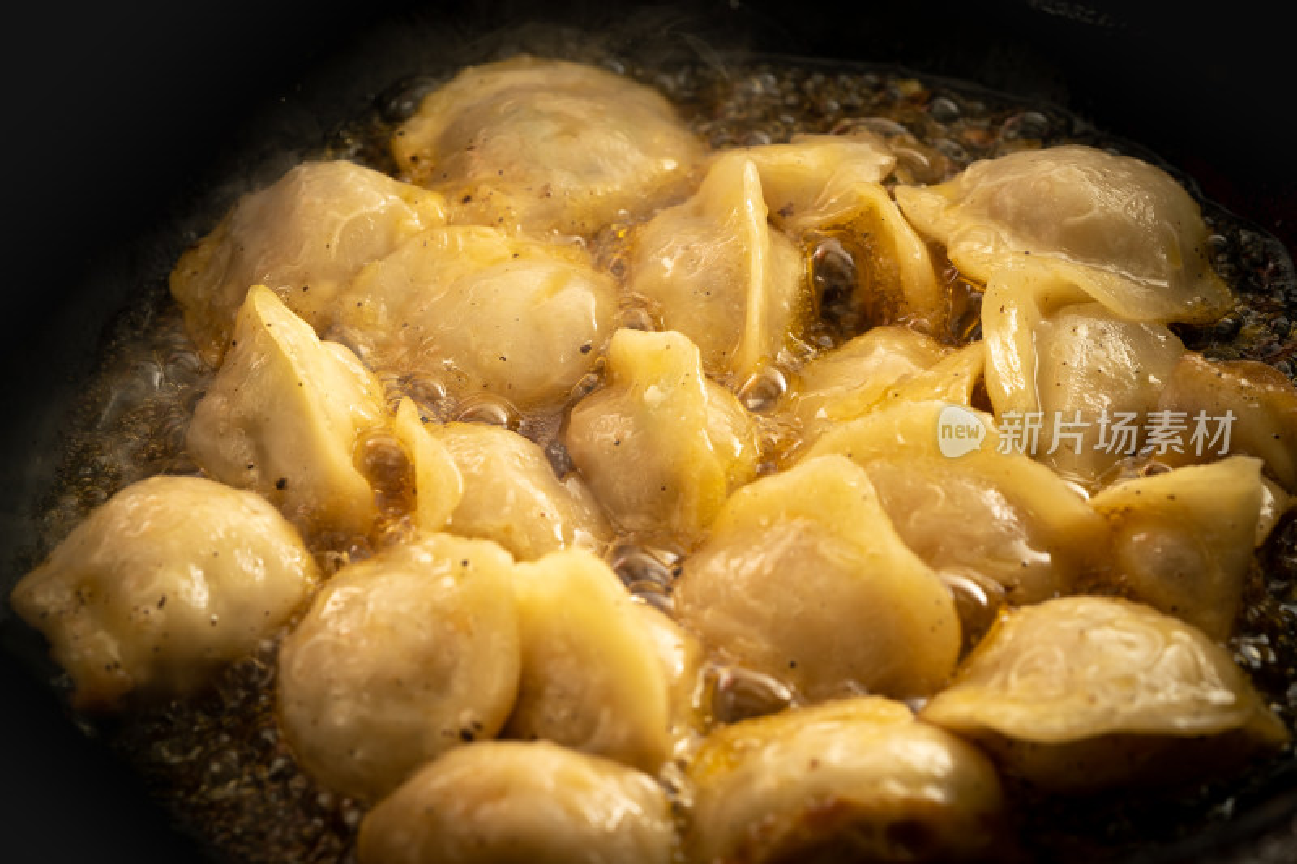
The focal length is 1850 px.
Tell me the distance from the viewpoint to the pan-fried dumpling at [1104, 697]. (in mm) -> 318 mm
How long is the pan-fried dumpling at [1104, 697] in actual size (mm)? -> 60 mm
